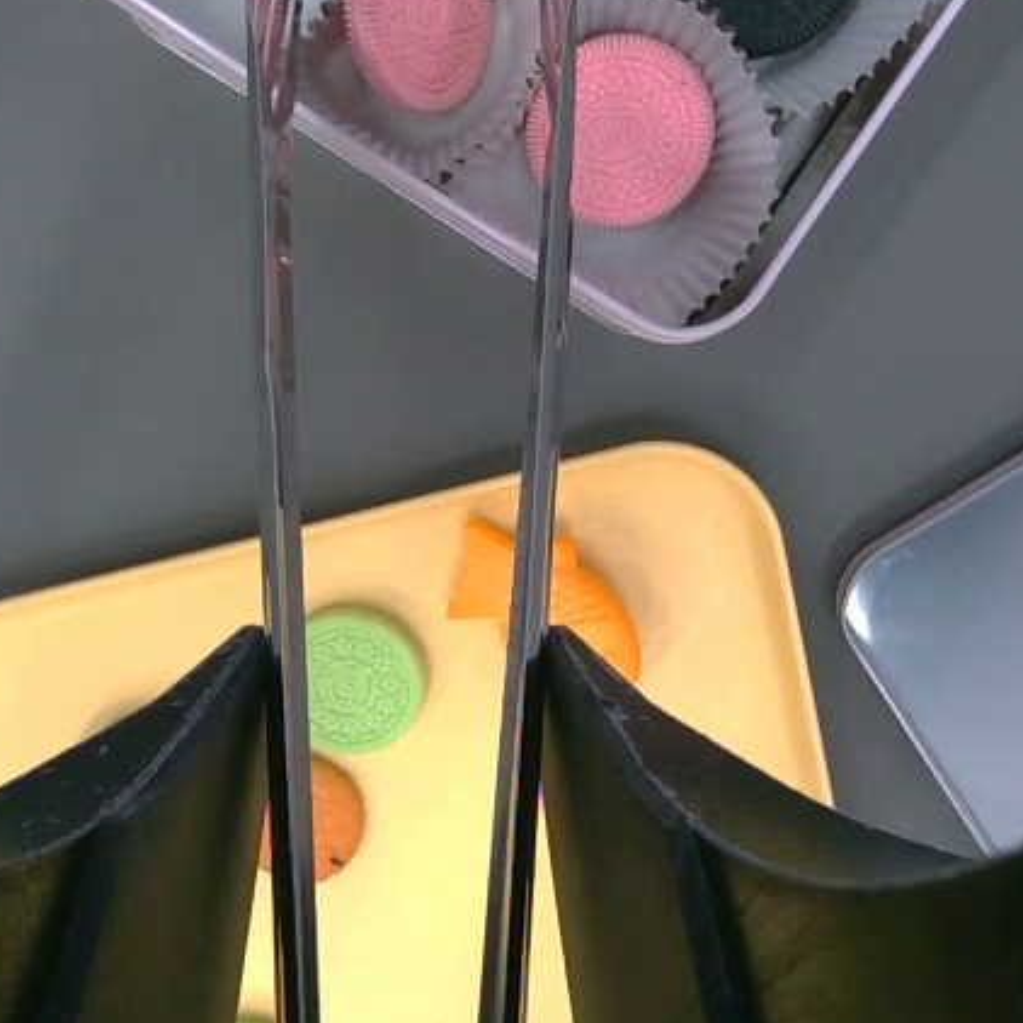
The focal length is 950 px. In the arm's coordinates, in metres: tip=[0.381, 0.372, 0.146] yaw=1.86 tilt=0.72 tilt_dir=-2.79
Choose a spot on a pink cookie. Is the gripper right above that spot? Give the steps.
Pink cookie: at (641, 98)
Where the gripper would land: (437, 523)
Error right in the picture ≈ 0.048 m
Error up in the picture ≈ 0.107 m
Picture right, in the arm's axes = (cos(yaw), sin(yaw)) = (cos(1.86), sin(1.86)) = (-0.285, 0.958)
Picture up, in the arm's axes = (-sin(yaw), cos(yaw)) = (-0.958, -0.285)
Move = error right × picture right + error up × picture up = 0.048 × (-0.285, 0.958) + 0.107 × (-0.958, -0.285) = (-0.116, 0.015) m
Goal = tip + move = (0.381, 0.372) + (-0.116, 0.015) = (0.265, 0.387) m
Distance to move = √((-0.116)² + 0.015²) = 0.117 m
Lined up (within 0.02 m)? 0.117 ≥ 0.02, so no
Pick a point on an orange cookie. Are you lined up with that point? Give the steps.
Orange cookie: at (335, 793)
Where the gripper would land: (437, 523)
Error right in the picture ≈ -0.030 m
Error up in the picture ≈ -0.083 m
Picture right, in the arm's axes = (cos(yaw), sin(yaw)) = (cos(1.86), sin(1.86)) = (-0.285, 0.958)
Picture up, in the arm's axes = (-sin(yaw), cos(yaw)) = (-0.958, -0.285)
Move = error right × picture right + error up × picture up = -0.030 × (-0.285, 0.958) + (-0.083) × (-0.958, -0.285) = (0.088, -0.005) m
Goal = tip + move = (0.381, 0.372) + (0.088, -0.005) = (0.469, 0.367) m
Distance to move = √(0.088² + (-0.005)²) = 0.088 m
Lined up (within 0.02 m)? 0.088 ≥ 0.02, so no
